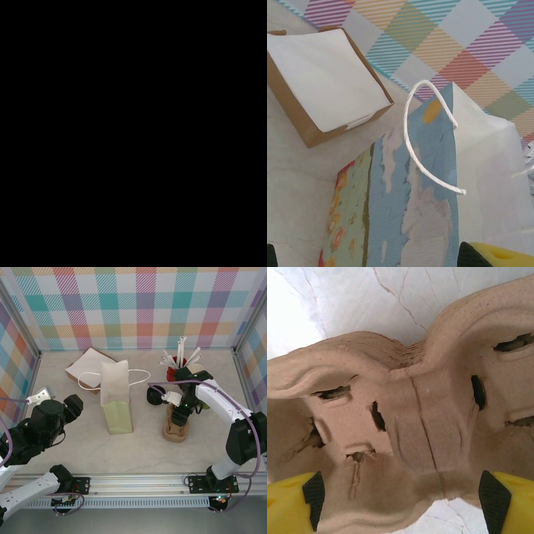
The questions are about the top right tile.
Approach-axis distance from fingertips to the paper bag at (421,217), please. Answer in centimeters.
11.3cm.

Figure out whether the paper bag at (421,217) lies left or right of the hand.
Right.

